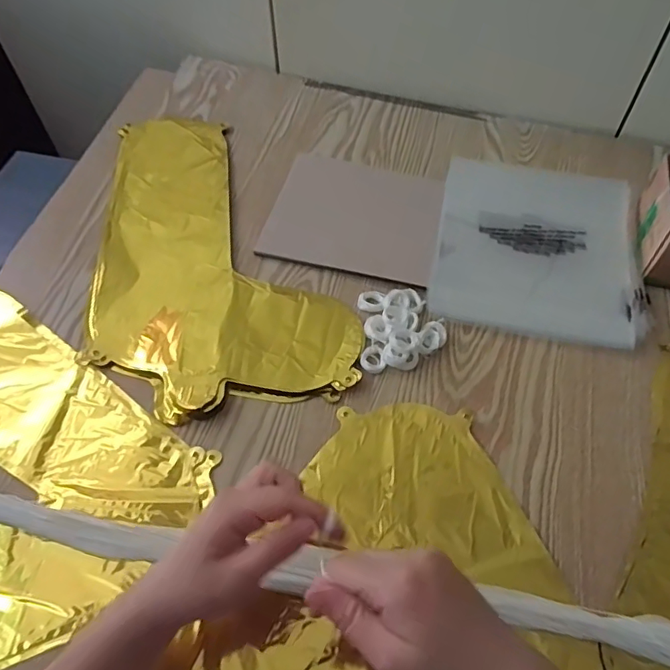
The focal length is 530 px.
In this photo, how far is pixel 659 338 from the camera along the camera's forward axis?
0.518 metres

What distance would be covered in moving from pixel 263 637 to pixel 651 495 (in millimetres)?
336

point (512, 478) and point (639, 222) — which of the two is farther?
point (639, 222)

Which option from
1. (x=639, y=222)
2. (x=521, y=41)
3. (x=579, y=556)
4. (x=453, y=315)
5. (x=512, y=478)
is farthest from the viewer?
(x=521, y=41)

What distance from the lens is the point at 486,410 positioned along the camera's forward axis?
18.58 inches

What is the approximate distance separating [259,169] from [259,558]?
505mm

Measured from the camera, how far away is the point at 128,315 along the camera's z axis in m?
0.526

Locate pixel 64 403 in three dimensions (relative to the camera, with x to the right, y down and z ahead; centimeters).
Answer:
(-23.6, 6.3, 47.4)

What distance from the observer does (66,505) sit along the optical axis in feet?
1.384

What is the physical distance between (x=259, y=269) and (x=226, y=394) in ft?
0.502

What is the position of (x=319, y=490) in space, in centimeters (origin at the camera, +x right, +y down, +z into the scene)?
(-1.2, 13.0, 42.6)

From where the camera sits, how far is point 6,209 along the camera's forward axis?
0.669 m

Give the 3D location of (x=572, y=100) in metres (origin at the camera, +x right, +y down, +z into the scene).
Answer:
(0.305, -0.294, 0.701)

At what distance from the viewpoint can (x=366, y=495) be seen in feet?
1.386

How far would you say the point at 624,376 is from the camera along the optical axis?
49.0 centimetres

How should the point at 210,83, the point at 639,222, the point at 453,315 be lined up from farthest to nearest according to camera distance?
the point at 210,83 → the point at 639,222 → the point at 453,315

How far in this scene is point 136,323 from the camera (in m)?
0.522

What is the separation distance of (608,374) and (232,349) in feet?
1.173

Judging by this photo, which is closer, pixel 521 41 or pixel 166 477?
pixel 166 477

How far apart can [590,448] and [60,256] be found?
55.6 cm

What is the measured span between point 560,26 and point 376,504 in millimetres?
599

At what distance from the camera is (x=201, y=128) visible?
2.301ft

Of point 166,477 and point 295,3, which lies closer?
point 166,477
